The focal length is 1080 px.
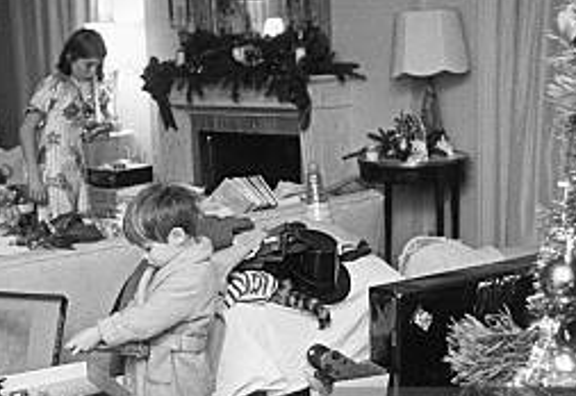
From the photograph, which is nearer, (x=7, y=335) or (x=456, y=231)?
(x=7, y=335)

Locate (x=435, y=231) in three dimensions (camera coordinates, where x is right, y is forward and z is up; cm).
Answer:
(70, 523, -16)

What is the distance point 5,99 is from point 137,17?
1788 mm

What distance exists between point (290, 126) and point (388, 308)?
315 centimetres

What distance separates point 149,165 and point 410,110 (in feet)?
5.69

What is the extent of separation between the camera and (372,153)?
5077mm

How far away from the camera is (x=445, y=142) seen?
16.9ft

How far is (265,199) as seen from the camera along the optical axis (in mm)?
4633

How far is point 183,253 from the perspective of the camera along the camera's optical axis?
289 cm

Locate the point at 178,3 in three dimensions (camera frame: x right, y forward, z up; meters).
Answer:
(-0.66, 6.58, 1.17)

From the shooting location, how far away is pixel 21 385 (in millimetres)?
2708

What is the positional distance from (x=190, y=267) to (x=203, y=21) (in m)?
3.61

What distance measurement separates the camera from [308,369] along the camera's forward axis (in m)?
3.22

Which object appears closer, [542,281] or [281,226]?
[542,281]

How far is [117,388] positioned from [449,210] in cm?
295

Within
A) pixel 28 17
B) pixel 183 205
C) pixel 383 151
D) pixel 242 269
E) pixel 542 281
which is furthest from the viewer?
pixel 28 17

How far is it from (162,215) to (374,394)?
0.74m

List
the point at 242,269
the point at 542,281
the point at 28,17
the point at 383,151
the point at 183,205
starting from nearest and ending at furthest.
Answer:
the point at 542,281 < the point at 183,205 < the point at 242,269 < the point at 383,151 < the point at 28,17

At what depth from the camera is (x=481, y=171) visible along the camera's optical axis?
204 inches

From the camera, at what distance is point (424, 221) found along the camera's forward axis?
5.37 metres

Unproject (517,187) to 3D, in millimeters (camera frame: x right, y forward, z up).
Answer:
(1045, 5058, 40)

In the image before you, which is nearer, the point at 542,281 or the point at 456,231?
the point at 542,281

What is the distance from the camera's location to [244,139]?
610 centimetres
